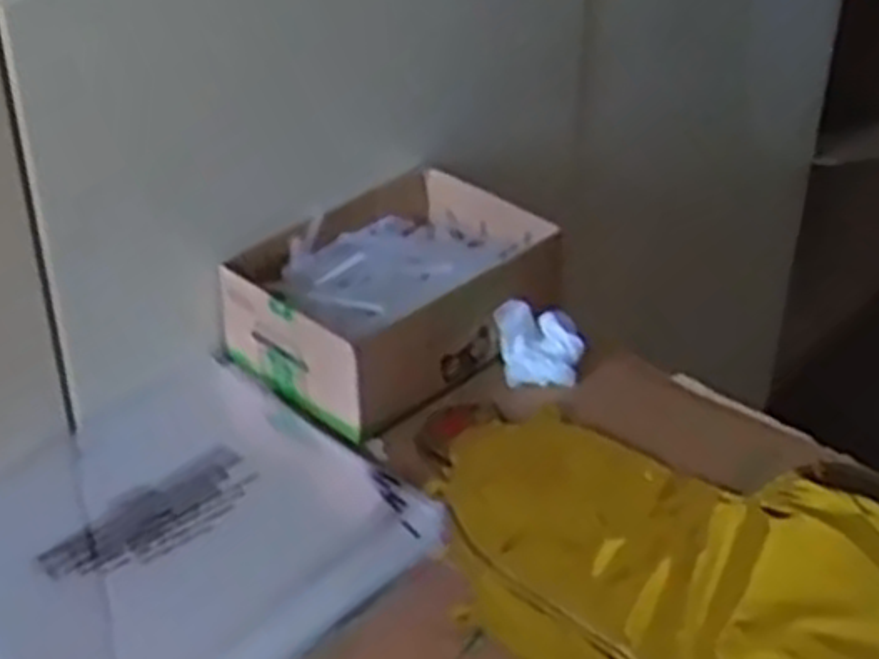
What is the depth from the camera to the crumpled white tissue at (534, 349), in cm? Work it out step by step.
Opposite edges: (498, 343), (585, 343)
Actual size across the view ≈ 5.3 cm
Size in the image = 585 - 498 = 87 px
Focal length ≈ 1150 px
Depth = focal length · actual size / size in the image = 1150 · 5.3 / 87 = 70.1 cm
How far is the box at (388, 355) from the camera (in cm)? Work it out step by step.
Opposite edges: (262, 379), (536, 214)
Actual size across the view ≈ 20.8 cm
Size in the image = √((536 - 262)² + (379 - 214)²) = 320 px
Depth = focal length · actual size / size in the image = 1150 · 20.8 / 320 = 74.8 cm
